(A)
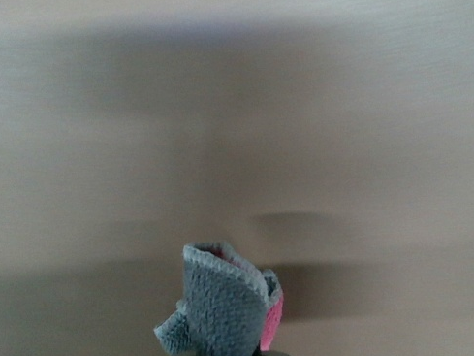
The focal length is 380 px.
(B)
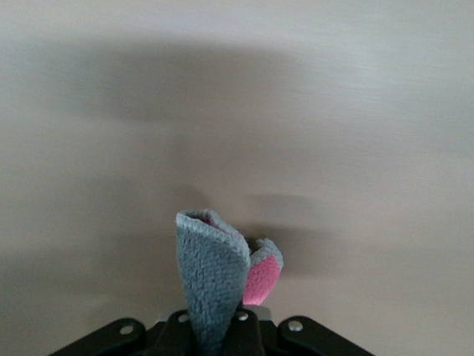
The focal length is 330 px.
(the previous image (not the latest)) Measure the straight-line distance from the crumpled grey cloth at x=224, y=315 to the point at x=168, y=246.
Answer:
Approx. 2.5 inches.
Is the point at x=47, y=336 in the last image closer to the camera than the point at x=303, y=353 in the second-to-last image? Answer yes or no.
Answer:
No.
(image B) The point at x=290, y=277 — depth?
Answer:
Approx. 7.3 inches.
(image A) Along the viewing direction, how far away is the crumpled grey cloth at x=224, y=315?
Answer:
Approx. 4.3 inches.
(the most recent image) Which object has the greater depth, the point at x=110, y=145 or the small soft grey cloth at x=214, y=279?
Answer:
The point at x=110, y=145.
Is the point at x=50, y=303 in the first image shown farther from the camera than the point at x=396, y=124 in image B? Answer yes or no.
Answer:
Yes.
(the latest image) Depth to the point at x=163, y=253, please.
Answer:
Approx. 7.3 inches.
